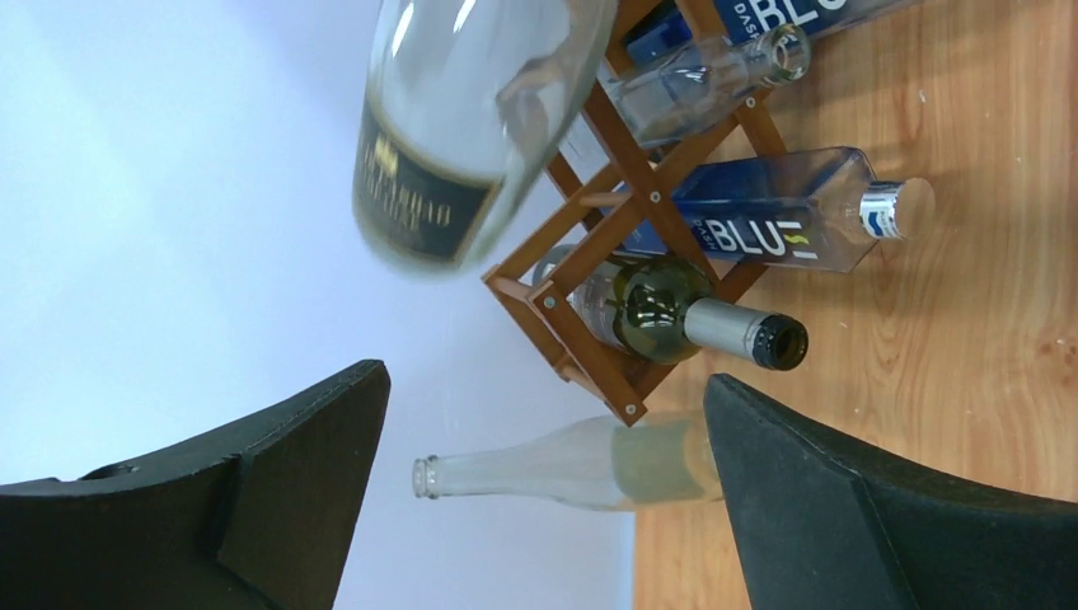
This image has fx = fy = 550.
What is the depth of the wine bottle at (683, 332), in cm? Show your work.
Actual span: about 6.1 cm
Opposite edges: (670, 363), (707, 278)
Apparent span = sqrt((707 - 670)^2 + (363 - 278)^2) = 93 px
Distance from the camera = focal length * actual span / apparent span = 550 * 6.1 / 93 = 36.1 cm
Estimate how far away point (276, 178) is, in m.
0.558
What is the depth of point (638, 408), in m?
0.402
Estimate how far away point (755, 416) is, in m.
0.113
